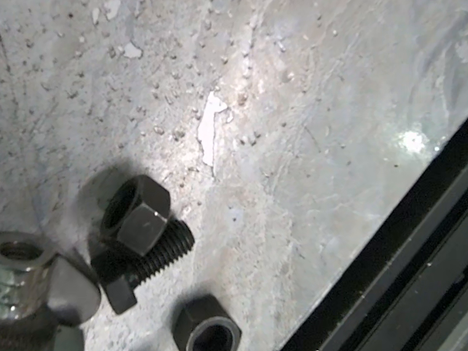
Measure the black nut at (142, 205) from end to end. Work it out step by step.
Physical span ≈ 1.9 cm
Edges: (121, 244), (155, 182)
Apparent span = √((155 − 121)² + (244 − 182)²) = 71 px
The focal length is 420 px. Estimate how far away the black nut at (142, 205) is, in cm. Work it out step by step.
Depth = focal length × physical span / apparent span = 420 × 1.9 / 71 = 11.2 cm
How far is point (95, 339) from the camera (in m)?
0.142
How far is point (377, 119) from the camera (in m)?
0.160
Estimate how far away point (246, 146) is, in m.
0.145
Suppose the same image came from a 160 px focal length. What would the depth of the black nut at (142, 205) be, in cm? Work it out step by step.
Depth = focal length × physical span / apparent span = 160 × 1.9 / 71 = 4.3 cm
